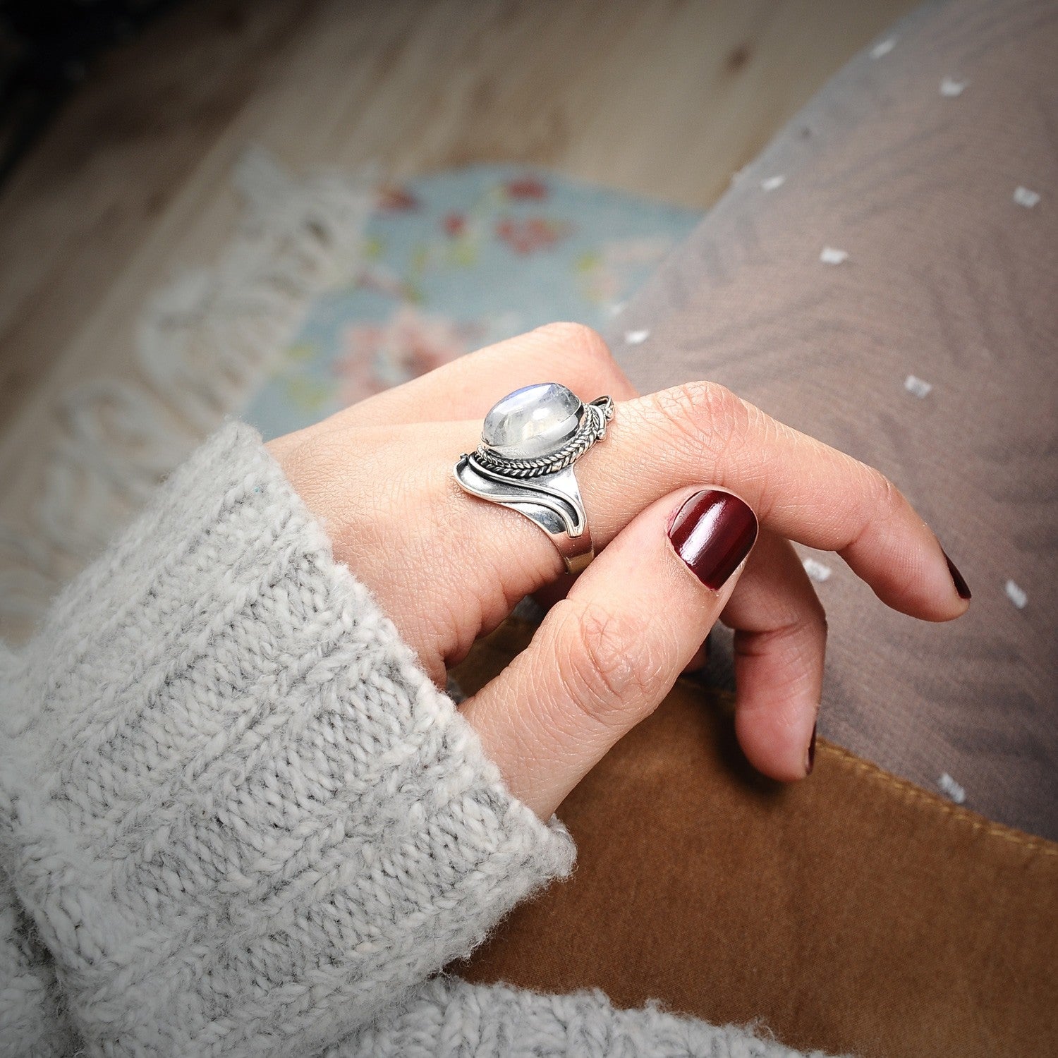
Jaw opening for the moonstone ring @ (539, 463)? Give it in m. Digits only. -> 0.023
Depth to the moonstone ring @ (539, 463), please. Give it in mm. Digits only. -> 192
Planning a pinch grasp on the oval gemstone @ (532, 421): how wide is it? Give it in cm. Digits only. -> 1.1
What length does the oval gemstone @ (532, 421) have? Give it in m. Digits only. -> 0.016
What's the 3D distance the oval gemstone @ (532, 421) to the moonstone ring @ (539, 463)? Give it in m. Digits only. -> 0.007
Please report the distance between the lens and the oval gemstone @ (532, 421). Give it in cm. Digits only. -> 18.9
